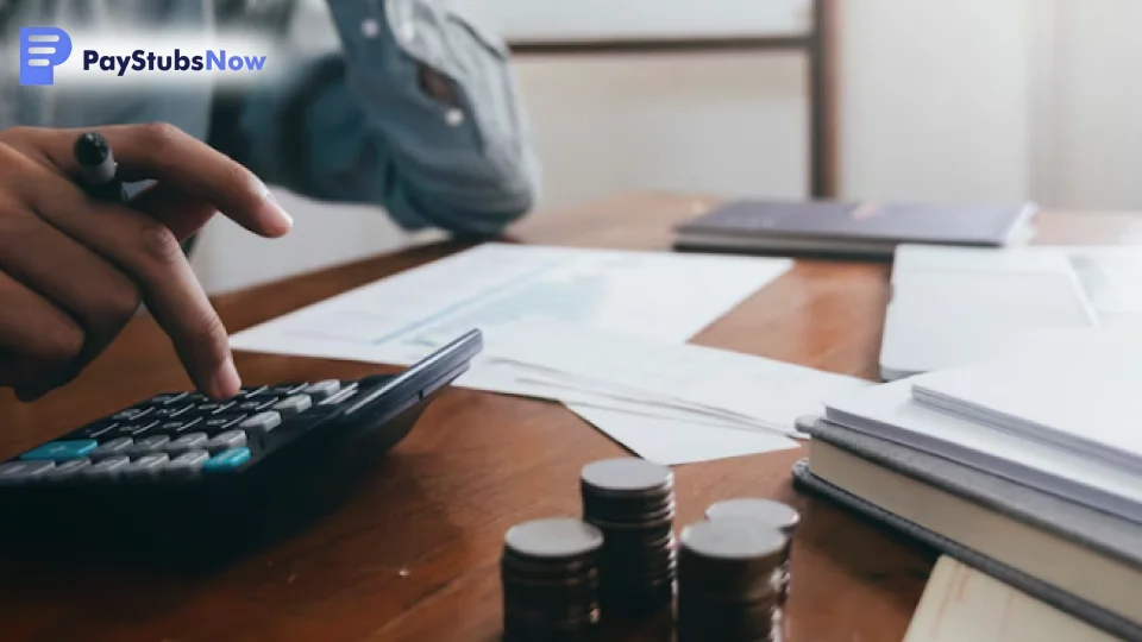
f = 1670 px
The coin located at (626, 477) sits 17 in from the camera.
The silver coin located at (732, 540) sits 16 in from the camera.
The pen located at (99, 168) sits 20 in from the camera.
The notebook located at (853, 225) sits 37 in from the camera.
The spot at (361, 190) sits 42 in from the camera.
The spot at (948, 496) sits 18 in from the camera.
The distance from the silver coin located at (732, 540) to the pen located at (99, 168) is 9 in.
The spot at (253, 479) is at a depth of 18 in.
